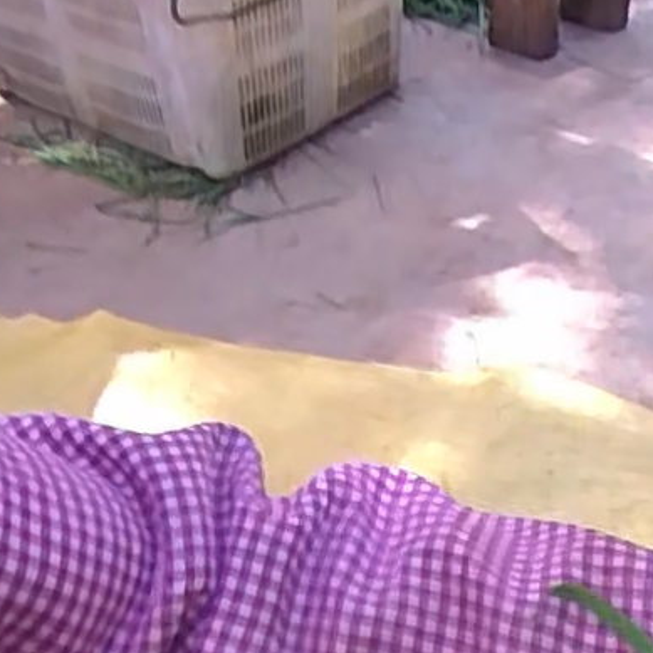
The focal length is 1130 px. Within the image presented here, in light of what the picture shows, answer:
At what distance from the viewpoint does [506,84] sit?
68.52 inches

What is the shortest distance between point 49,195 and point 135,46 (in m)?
0.262

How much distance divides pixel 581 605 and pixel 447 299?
1004 millimetres

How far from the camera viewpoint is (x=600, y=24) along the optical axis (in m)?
1.843

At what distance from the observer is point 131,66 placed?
4.687 ft

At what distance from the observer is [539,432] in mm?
1161

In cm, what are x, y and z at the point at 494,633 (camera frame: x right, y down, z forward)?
(4.9, 9.0, 32.9)

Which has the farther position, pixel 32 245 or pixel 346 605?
pixel 32 245

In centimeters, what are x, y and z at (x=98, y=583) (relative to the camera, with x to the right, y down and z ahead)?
(-6.3, 7.1, 31.0)

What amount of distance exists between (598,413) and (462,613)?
0.843 metres

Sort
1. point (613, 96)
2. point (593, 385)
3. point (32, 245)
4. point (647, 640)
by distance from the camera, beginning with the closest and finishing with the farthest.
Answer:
point (647, 640), point (593, 385), point (32, 245), point (613, 96)

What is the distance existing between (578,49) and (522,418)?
3.054 ft

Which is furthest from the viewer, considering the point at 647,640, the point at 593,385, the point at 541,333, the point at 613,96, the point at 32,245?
the point at 613,96

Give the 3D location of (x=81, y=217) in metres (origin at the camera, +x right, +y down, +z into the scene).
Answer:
(-0.318, -0.141, 1.479)

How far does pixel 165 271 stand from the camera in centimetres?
141.3

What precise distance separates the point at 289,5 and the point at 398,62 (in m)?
0.293

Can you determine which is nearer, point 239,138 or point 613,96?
point 239,138

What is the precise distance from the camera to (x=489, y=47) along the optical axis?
1788mm

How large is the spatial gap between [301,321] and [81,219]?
0.355 m

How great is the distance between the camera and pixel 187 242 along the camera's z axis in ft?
4.654

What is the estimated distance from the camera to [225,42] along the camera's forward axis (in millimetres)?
1337

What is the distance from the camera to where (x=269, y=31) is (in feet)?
4.604

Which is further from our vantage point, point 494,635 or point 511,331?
point 511,331
